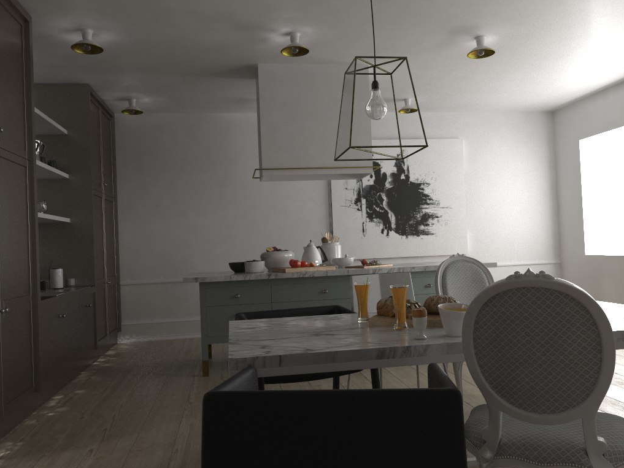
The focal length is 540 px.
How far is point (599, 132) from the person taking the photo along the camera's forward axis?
5.62m

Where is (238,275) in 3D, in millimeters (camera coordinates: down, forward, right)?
(298, 3885, -526)

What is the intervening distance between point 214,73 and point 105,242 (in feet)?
6.31

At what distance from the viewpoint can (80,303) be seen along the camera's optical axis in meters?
4.17

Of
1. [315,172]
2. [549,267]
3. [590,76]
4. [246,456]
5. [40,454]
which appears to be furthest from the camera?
[549,267]

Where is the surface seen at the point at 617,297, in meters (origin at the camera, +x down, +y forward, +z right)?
(0.64, 5.46, 3.07)

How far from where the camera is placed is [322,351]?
5.51 ft

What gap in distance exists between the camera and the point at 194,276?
3991 millimetres

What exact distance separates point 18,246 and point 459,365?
8.11 ft

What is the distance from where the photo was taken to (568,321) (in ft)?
4.30

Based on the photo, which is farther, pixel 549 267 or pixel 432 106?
pixel 549 267

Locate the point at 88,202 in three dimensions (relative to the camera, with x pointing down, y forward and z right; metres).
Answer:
(-0.27, 4.61, -1.89)

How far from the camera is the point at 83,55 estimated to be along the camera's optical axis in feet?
13.1

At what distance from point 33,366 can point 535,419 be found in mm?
2847

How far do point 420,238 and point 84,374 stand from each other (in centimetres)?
367

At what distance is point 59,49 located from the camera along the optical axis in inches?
152

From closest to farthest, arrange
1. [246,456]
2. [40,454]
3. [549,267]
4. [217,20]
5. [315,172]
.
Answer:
[246,456] → [40,454] → [217,20] → [315,172] → [549,267]

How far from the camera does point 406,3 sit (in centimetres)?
334

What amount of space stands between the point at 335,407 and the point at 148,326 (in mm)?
4836

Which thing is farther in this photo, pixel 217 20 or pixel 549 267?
pixel 549 267

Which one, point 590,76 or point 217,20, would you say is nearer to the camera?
point 217,20

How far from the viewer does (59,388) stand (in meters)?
3.68

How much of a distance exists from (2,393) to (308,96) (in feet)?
9.65
